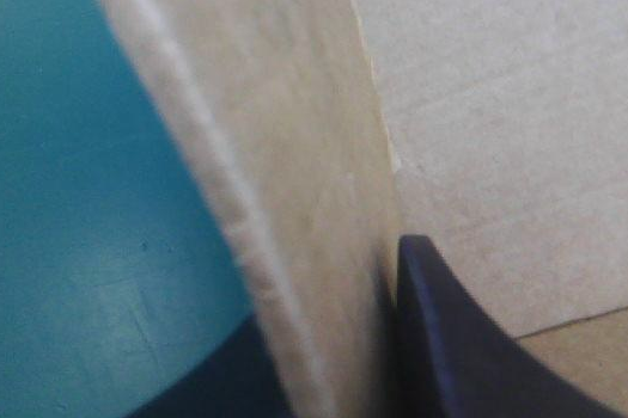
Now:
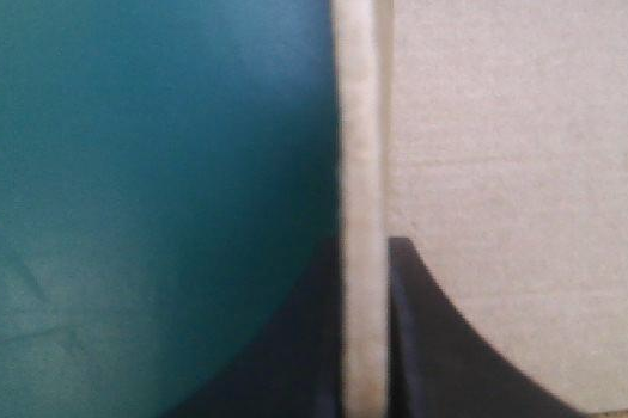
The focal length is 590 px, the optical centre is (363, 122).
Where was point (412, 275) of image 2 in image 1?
on the gripper
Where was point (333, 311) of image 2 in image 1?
on the gripper
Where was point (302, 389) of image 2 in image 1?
on the gripper
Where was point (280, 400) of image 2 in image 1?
on the gripper
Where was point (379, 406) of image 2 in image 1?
moved
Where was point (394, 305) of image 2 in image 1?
on the gripper
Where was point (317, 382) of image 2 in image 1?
on the gripper
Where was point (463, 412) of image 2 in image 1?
on the gripper
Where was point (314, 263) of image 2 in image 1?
on the gripper
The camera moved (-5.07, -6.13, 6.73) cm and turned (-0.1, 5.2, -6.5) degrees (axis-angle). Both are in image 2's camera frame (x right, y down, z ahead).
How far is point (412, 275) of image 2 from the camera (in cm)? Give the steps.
Same point in image 1: it moves with the camera, so can't triangulate
Estimated depth ~ 9.7 cm
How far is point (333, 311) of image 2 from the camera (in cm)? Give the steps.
Same point in image 1: it moves with the camera, so can't triangulate
Estimated depth ~ 8.7 cm
